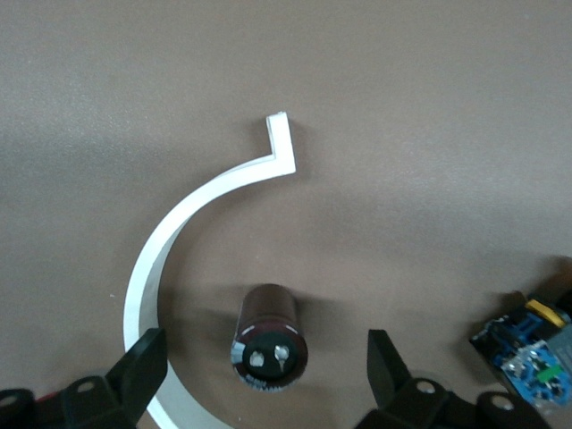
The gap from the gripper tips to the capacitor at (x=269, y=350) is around 3 cm.
